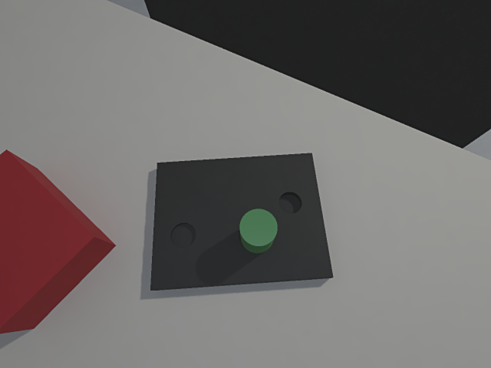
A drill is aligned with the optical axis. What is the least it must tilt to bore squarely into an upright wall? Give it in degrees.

~68 deg.

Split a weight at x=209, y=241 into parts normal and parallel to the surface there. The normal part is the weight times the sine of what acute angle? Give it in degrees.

~90 deg.

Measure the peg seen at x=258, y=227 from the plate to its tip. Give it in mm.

~43 millimeters.

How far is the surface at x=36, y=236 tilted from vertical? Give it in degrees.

~90 deg.

